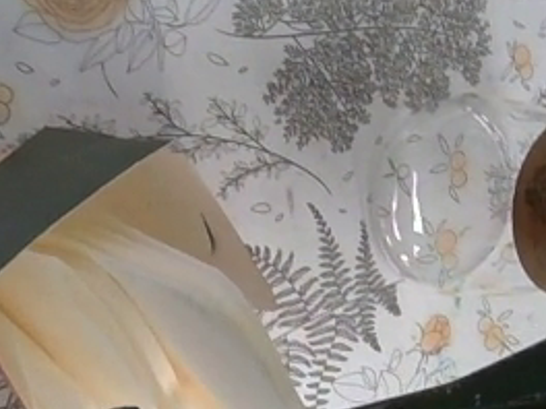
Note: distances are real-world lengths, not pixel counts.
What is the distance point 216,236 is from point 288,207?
0.153m

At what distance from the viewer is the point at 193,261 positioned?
0.171 m

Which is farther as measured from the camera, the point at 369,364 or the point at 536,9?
the point at 536,9

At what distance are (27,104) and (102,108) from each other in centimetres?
2.6

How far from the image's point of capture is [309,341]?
344 millimetres

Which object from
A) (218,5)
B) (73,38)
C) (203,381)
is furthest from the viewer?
(218,5)

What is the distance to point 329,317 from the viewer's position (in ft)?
1.142

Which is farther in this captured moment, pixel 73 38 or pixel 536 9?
pixel 536 9

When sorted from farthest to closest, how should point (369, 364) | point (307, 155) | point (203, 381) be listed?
point (369, 364) → point (307, 155) → point (203, 381)

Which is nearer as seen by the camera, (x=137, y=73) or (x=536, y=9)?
(x=137, y=73)

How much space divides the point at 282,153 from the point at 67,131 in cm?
9.4

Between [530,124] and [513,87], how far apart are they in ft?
0.067

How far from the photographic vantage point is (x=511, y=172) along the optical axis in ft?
1.291

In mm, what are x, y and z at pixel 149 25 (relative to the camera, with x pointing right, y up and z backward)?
(-44, 63, -301)

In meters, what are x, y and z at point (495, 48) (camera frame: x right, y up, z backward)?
(0.102, 0.070, -0.385)

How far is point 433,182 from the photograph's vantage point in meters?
0.370

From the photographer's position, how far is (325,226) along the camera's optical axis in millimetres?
344

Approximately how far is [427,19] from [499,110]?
0.058 meters

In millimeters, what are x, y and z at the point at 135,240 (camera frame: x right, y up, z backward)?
(-28, -8, -167)

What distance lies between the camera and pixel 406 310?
1.211ft

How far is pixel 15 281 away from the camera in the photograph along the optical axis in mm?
160

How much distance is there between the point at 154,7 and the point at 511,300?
22.5 cm

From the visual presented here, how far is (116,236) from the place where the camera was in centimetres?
16.7
